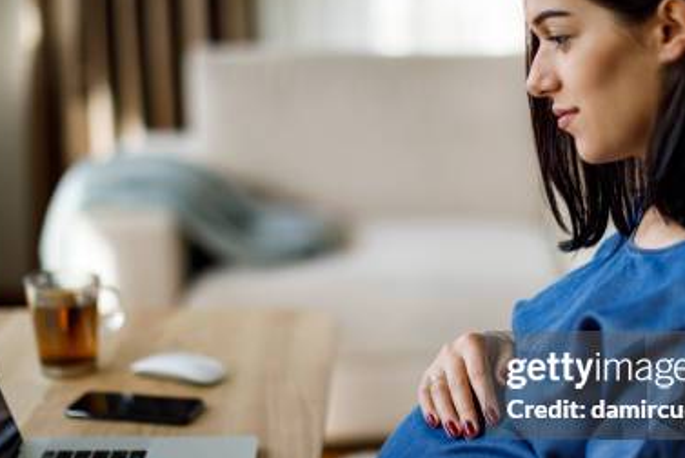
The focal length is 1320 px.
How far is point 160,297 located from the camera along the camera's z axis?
2.74 metres

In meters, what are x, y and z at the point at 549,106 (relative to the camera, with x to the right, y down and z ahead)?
(0.19, -0.11, 1.21)

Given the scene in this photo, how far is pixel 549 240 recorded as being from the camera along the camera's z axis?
2991mm

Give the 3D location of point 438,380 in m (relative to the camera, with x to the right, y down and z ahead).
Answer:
(0.08, 0.13, 1.12)

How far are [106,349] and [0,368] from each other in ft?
0.41

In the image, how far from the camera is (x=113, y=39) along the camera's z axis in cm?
383

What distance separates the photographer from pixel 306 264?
2.82m

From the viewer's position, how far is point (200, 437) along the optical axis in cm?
122

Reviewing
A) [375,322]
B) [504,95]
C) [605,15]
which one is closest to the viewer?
[605,15]

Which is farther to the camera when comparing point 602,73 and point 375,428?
point 375,428

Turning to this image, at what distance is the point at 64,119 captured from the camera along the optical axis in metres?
3.80

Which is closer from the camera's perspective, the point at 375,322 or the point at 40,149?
the point at 375,322

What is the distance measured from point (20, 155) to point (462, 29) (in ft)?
4.45

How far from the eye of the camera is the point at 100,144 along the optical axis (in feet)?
12.6

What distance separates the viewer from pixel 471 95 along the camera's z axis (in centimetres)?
320

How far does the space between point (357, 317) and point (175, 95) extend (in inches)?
55.8

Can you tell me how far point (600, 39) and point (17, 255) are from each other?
10.4ft

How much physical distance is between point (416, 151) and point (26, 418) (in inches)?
79.6

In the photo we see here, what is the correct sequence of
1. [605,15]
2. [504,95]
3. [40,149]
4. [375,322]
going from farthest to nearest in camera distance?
[40,149] > [504,95] > [375,322] > [605,15]

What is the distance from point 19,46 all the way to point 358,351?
5.55 feet

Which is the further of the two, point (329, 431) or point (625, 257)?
point (329, 431)

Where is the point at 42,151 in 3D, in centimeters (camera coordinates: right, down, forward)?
(-86, -22, 381)

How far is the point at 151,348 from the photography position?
1492 millimetres
